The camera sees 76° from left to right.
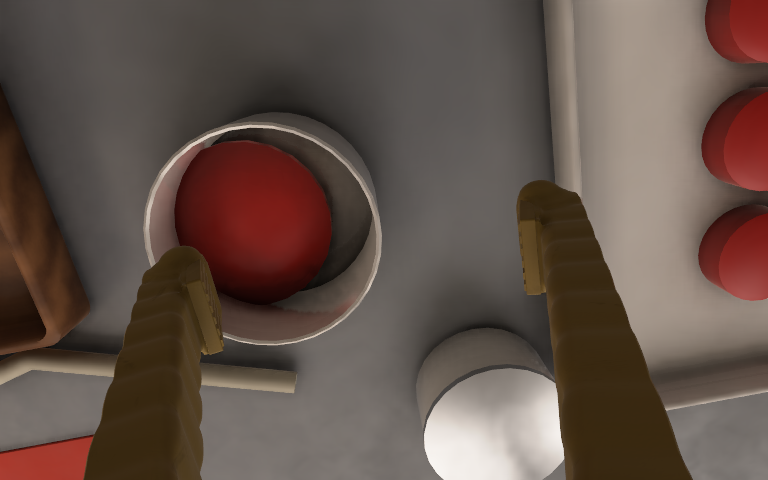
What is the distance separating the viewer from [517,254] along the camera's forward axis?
0.366 m

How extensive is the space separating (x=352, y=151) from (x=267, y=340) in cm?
12.6

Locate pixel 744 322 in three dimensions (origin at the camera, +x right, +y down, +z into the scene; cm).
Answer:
(28.2, 6.5, 38.8)

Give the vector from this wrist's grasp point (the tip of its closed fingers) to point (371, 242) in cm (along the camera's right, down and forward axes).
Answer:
(0.0, -0.5, 8.4)

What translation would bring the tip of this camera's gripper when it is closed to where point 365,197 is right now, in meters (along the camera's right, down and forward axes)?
(-0.004, -0.035, 0.107)

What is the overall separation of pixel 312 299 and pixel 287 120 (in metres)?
0.125

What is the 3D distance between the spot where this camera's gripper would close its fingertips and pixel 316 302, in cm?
11.3

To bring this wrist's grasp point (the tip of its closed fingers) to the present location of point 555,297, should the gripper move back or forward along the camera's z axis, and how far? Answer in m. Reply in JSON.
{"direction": "back", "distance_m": 0.096}

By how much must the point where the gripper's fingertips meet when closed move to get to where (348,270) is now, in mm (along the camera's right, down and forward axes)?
(-17, 15, 116)

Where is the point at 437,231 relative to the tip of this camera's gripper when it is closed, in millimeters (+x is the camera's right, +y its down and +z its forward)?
(47, -12, 124)

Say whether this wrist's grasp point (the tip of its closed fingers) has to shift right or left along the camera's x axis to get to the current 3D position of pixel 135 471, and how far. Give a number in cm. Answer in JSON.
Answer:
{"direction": "left", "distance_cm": 4.0}

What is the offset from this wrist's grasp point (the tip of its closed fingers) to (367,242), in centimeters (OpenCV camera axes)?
(-0.3, -0.5, 10.7)

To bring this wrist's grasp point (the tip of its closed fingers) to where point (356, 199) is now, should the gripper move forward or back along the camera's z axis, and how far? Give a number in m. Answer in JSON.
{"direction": "forward", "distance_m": 0.107}

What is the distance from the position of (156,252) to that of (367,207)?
0.447 feet

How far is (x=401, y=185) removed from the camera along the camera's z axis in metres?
0.345

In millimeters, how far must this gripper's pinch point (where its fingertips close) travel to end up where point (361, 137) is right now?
125

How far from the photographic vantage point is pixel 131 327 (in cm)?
16.3

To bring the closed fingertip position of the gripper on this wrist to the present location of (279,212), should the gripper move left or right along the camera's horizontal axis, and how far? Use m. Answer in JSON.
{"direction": "left", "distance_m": 0.056}

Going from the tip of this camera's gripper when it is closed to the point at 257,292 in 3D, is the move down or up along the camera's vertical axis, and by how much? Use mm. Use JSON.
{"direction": "down", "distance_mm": 28}

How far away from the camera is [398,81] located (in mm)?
324
